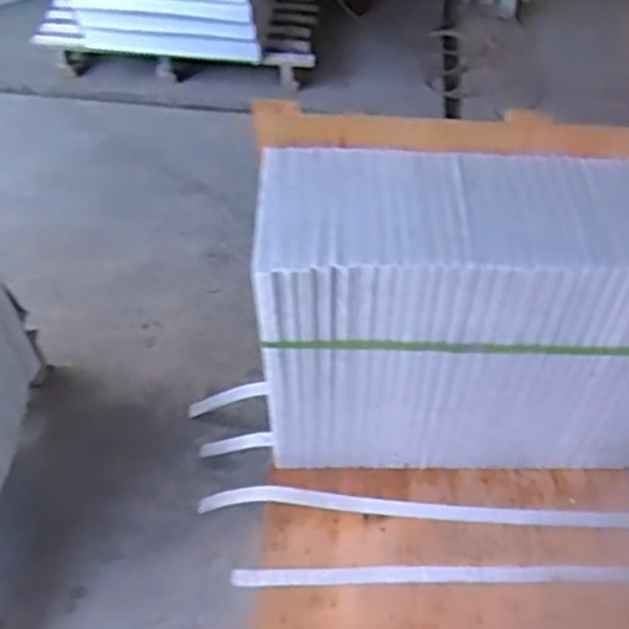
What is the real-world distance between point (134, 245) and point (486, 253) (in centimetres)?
148.9

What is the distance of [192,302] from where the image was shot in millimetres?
2205

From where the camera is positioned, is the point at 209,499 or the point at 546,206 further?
the point at 209,499

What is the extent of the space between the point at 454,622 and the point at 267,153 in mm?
977

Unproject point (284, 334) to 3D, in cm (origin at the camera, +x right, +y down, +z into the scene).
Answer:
(-4.9, 3.7, 124.4)

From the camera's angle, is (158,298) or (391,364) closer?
(391,364)

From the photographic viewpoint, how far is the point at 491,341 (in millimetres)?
1249

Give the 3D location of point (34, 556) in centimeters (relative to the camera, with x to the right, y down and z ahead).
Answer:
(-61.0, 53.3, 158.2)

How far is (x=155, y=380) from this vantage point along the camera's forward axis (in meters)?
1.985

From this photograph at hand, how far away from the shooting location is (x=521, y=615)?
1340 millimetres

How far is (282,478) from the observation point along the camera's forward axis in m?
1.635

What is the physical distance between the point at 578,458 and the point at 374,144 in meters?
0.824

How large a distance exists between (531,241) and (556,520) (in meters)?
0.658

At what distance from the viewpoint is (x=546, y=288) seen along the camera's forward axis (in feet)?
3.796

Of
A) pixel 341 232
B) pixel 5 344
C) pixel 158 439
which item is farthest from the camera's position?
pixel 158 439

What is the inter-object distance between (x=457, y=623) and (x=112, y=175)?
6.685 ft

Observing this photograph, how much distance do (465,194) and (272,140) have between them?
36.7 cm

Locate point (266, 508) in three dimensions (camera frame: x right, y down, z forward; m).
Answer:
(-0.104, 0.417, 1.504)

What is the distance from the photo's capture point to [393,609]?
1348 millimetres

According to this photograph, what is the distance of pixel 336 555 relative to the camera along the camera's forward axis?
143.6 centimetres

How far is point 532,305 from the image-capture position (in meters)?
1.189

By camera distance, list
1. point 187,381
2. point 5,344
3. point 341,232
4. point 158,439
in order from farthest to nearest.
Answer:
point 187,381 > point 158,439 > point 5,344 > point 341,232

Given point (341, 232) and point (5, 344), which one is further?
point (5, 344)
